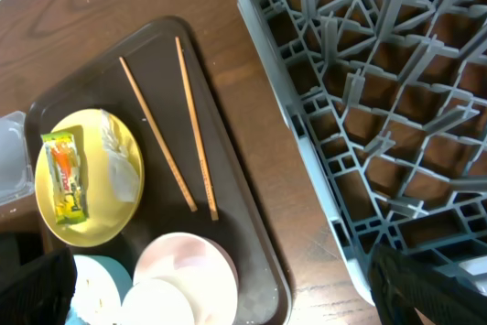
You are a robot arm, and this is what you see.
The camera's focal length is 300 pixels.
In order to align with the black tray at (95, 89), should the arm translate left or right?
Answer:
left
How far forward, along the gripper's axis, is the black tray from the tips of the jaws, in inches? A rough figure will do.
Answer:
14
